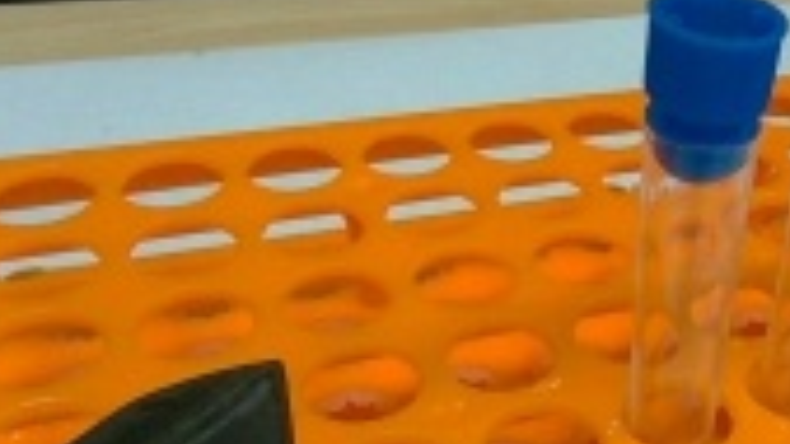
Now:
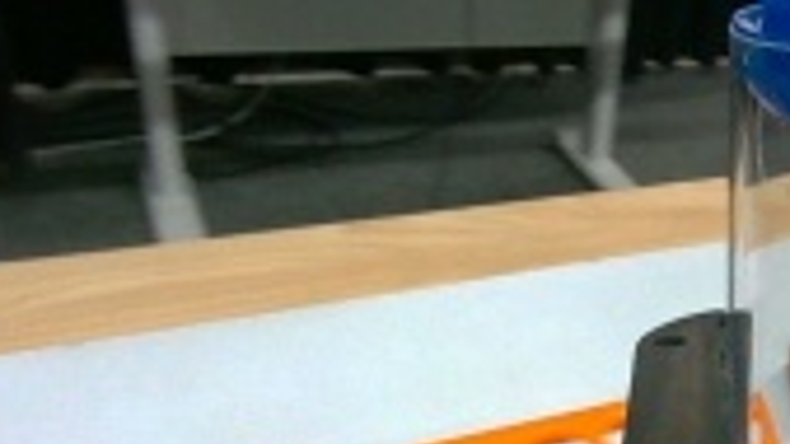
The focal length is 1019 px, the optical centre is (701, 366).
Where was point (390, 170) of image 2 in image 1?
hidden
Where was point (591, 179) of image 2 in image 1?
hidden
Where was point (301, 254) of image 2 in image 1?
[427, 1]
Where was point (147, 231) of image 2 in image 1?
hidden
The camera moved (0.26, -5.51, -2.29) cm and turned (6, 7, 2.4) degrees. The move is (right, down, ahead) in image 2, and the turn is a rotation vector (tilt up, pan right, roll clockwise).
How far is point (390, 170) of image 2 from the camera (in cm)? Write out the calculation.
Match in image 1: hidden, so can't triangulate
Depth ≈ 186.4 cm
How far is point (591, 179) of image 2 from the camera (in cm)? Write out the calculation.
Match in image 1: hidden, so can't triangulate
Depth ≈ 193.5 cm
